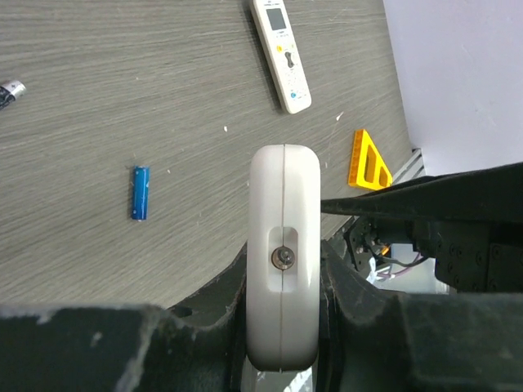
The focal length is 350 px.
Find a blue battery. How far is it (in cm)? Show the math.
Position in the image: (140, 173)
Endpoints: (139, 220), (141, 167)
Apparent size = sqrt((141 - 139)^2 + (220 - 167)^2) = 53 px
Actual size ≈ 4.1 cm
Distance = focal length * actual size / apparent size = 350 * 4.1 / 53 = 27.1 cm
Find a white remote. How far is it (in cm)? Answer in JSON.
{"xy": [273, 24], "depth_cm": 38.9}
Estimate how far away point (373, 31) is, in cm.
65.8
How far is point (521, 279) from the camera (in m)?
0.135
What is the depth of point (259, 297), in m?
0.080
